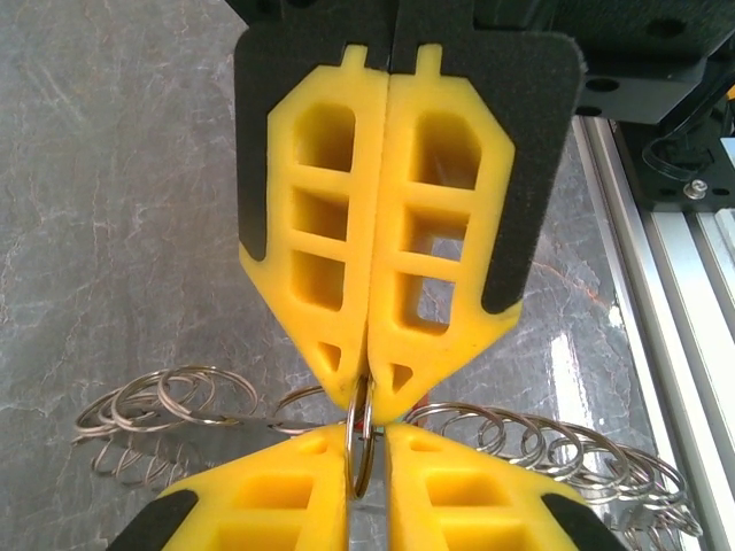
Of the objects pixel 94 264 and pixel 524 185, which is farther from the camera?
pixel 94 264

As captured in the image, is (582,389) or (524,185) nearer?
(524,185)

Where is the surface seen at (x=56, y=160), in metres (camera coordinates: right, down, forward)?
(-0.254, -0.097, 0.373)

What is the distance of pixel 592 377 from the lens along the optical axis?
10.08 inches

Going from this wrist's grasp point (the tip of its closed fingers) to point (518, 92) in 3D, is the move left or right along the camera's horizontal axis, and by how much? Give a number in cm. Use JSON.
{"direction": "right", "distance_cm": 2.0}

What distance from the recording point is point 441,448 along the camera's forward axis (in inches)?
3.08

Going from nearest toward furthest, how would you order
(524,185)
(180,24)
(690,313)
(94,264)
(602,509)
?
1. (524,185)
2. (602,509)
3. (690,313)
4. (94,264)
5. (180,24)

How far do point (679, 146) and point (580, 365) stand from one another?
0.20 meters

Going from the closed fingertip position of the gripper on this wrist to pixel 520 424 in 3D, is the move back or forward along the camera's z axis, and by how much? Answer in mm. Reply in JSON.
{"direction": "forward", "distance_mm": 148}

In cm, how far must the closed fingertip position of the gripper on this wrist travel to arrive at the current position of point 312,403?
17.0

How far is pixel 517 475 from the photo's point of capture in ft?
0.23

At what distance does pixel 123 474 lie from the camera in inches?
9.54

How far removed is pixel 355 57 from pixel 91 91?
455mm

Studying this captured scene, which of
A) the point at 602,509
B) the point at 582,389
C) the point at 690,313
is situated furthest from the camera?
the point at 690,313

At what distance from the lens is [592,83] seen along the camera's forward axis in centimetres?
9.8

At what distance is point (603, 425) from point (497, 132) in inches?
9.18

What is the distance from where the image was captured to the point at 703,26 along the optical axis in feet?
0.26

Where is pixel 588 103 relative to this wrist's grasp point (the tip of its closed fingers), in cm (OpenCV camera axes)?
(5.3, -7.6, 1.4)

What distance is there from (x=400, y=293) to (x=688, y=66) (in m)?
0.07

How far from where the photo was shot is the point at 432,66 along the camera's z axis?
0.07 metres

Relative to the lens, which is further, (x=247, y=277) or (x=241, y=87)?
(x=247, y=277)

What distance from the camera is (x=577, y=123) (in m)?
0.36

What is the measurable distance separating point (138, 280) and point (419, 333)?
0.28 meters

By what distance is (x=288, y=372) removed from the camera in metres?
0.27

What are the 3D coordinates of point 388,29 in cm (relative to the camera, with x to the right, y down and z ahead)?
(0.4, -3.6, 6.5)

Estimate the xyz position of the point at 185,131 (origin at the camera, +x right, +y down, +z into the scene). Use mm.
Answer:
(-150, -124, 383)

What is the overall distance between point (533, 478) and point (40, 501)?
27.4cm
